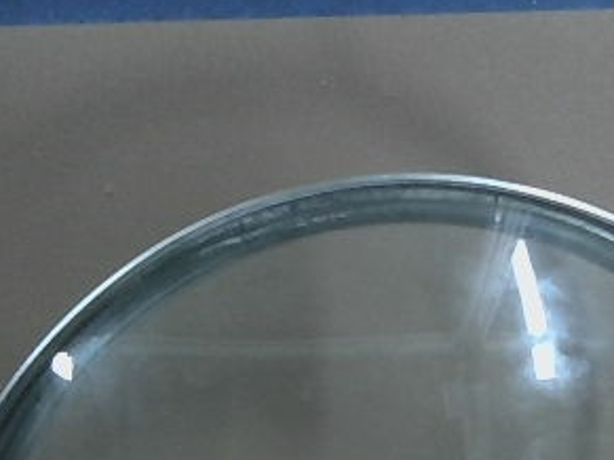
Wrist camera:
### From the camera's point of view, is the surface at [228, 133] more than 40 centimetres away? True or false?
false

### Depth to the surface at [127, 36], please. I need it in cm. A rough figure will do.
25 centimetres

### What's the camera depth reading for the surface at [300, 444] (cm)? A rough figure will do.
24 centimetres

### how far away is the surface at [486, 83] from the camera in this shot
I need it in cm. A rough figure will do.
24 centimetres

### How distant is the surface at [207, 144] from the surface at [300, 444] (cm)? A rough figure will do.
8 centimetres

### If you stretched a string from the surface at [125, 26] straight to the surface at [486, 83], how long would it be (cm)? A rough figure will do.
9 centimetres

